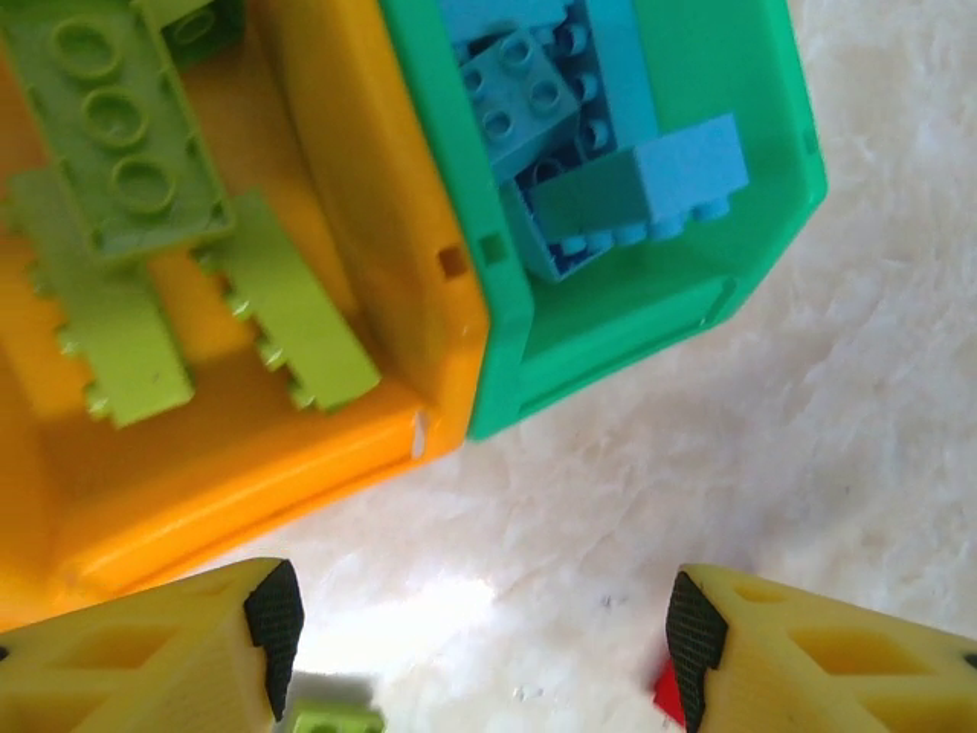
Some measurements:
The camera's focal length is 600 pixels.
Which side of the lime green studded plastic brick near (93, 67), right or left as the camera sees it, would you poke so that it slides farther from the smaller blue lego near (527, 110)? right
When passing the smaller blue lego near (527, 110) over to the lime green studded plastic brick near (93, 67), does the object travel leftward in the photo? yes
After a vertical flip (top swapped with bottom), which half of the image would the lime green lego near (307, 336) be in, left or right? left
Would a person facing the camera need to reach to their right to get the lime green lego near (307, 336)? yes
